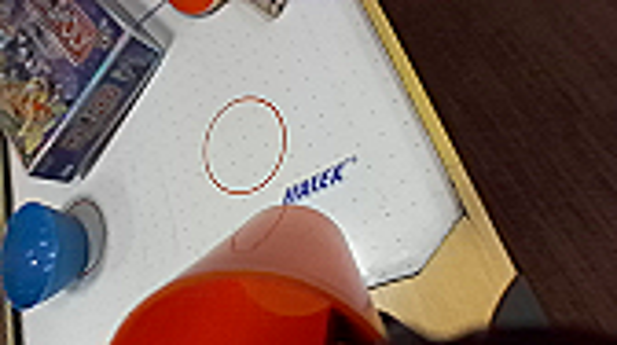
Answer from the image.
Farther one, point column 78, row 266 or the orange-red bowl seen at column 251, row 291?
Point column 78, row 266 sits farther back.
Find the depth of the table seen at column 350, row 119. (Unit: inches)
I'd estimate 14 in.
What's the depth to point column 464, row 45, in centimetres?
It's roughly 100 cm from the lens.
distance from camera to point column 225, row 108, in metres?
Estimated at 0.43 m.
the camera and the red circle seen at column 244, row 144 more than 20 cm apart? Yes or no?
Yes
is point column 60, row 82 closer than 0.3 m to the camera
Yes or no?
No
